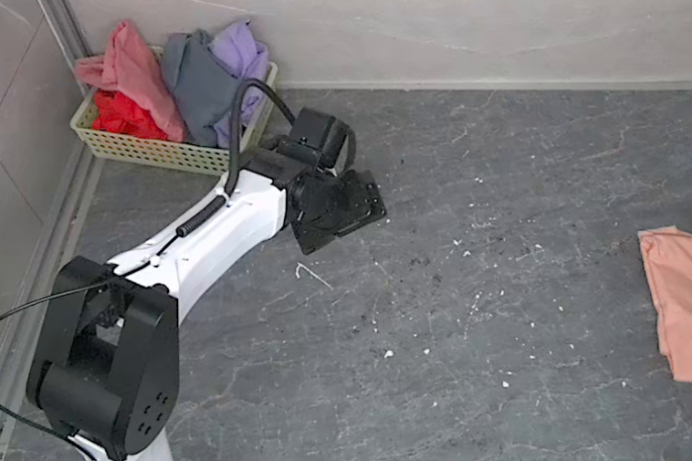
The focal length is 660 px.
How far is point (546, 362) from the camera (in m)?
0.906
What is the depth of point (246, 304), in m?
0.960
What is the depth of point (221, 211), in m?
0.582
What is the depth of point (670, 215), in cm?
105.9
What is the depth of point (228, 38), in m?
1.085
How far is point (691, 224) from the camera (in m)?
1.044
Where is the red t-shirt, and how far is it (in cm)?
(111, 111), 101.1 cm
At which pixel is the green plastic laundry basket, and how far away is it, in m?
(173, 153), 1.065 m
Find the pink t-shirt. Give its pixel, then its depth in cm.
(126, 67), 106.7 cm
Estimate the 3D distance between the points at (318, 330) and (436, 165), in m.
0.344
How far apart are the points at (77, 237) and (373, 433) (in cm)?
55.2
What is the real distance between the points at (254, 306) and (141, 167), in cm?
33.1
